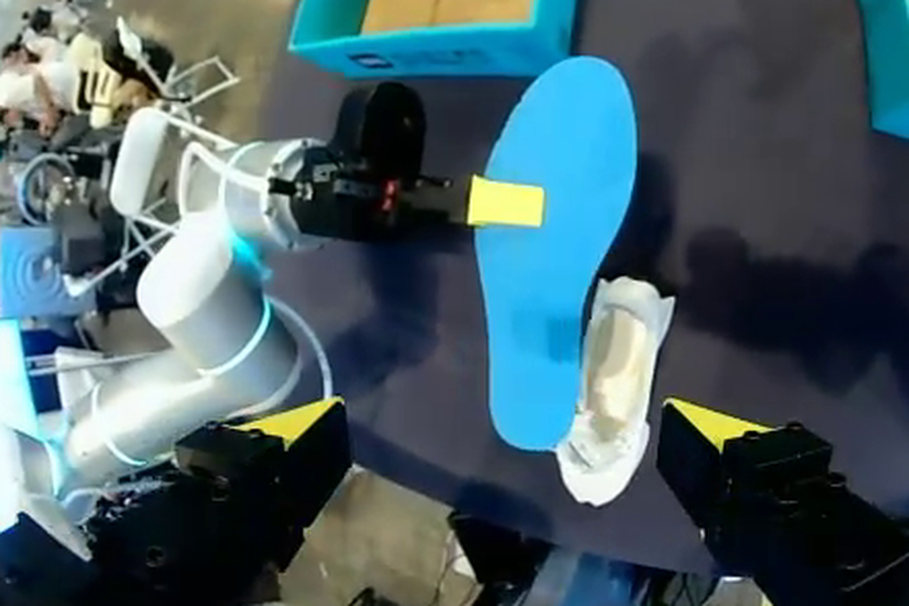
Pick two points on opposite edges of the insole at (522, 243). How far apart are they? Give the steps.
Real size ≈ 7.3 cm
Edges: (478, 232), (599, 264)
Apparent size = sqrt((599 - 478)^2 + (264 - 232)^2) = 125 px
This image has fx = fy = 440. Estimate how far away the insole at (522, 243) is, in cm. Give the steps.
Depth = focal length * real size / apparent size = 440 * 7.3 / 125 = 25.7 cm
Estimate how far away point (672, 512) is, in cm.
47.5
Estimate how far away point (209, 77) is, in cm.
212.1
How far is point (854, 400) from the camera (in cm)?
39.2
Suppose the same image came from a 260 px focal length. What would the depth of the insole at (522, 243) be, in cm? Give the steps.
Depth = focal length * real size / apparent size = 260 * 7.3 / 125 = 15.2 cm
